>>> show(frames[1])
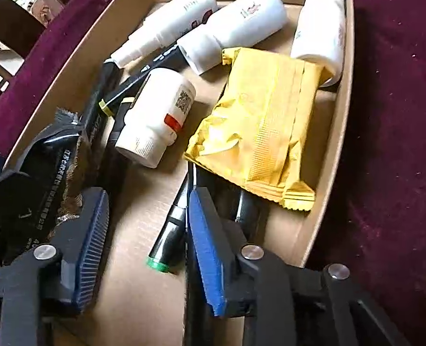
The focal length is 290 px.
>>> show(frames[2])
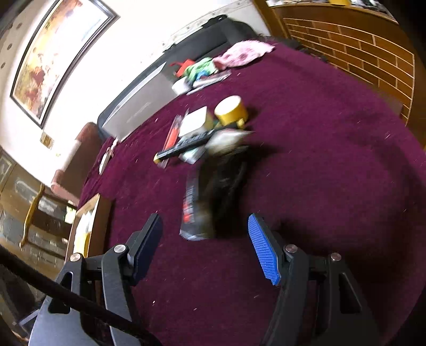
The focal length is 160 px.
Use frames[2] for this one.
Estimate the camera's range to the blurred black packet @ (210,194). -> 0.150 m.
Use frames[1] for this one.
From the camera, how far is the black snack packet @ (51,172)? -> 0.150 m.
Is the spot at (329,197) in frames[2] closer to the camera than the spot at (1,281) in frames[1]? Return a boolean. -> False
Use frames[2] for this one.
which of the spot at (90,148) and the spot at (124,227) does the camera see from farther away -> The spot at (90,148).
